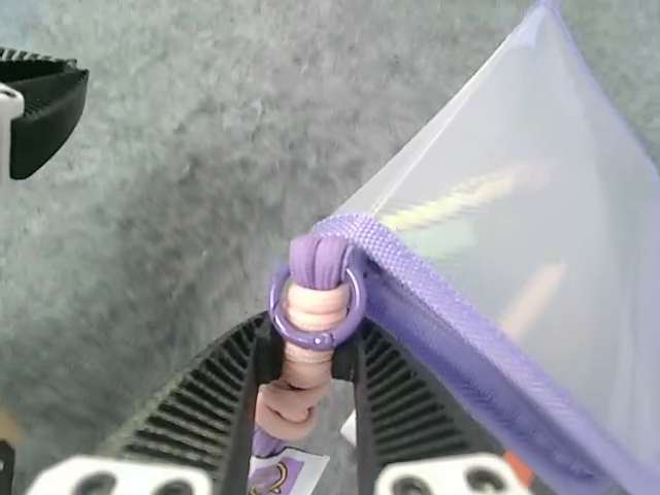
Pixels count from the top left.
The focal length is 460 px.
extra depth of pixel (319, 92) over pixel (443, 163): 4.0 cm
lens-to-pixel (594, 72) distance: 29.8 cm
pixel (273, 398) distance to camera: 11.9 cm
farther target (pixel (30, 273), pixel (391, 249)): pixel (30, 273)
